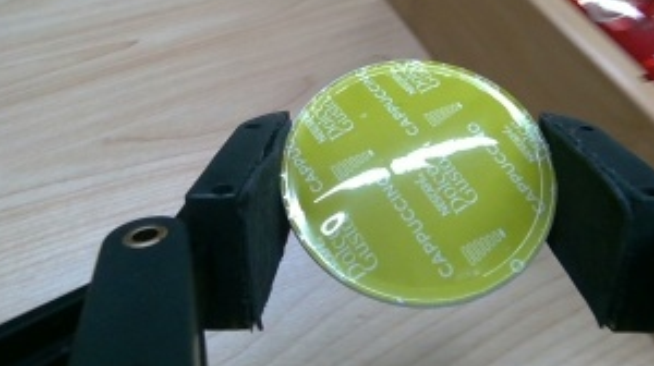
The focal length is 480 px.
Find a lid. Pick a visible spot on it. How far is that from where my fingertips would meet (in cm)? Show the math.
Where the fingertips would meet: at (406, 153), depth ≈ 11.4 cm
Lid: at (419, 179), depth ≈ 7.8 cm
Forward = object depth - fingertip depth = 7.8 - 11.4 = -3.6 cm
Right of the fingertips ≈ -0.1 cm
Down from the fingertips ≈ 0.2 cm
Total distance = √(forward² + right² + down²) = √((-3.6)² + (-0.1)² + 0.2²) = 3.6 cm
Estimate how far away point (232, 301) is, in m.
0.071
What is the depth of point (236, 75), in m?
0.237
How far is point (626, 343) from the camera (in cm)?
17.6
